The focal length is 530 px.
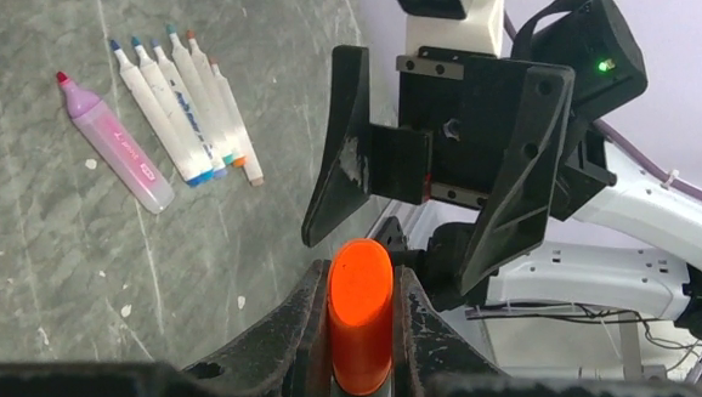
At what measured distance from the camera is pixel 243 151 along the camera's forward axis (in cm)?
44.8

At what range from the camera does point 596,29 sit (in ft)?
1.047

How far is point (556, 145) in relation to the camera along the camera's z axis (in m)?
0.276

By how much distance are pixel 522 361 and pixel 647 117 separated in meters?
0.547

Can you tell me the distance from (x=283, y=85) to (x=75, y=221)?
0.263 metres

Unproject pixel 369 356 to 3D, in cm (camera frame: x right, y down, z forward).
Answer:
(0.4, 3.6, 11.8)

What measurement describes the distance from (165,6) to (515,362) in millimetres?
912

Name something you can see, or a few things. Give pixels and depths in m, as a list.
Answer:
- pink highlighter (113,142): 0.338 m

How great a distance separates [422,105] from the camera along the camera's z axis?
0.330 metres

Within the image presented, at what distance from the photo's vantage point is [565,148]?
379mm

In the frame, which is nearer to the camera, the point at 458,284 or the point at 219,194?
the point at 458,284

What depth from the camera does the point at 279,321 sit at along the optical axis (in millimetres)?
100

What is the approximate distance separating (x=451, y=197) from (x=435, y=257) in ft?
0.716

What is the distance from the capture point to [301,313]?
103 millimetres

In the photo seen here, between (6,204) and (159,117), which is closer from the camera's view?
(6,204)

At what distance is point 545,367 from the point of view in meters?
1.002

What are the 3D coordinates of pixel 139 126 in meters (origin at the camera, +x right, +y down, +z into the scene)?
(-0.145, -0.049, 0.374)

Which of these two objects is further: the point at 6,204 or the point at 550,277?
the point at 550,277
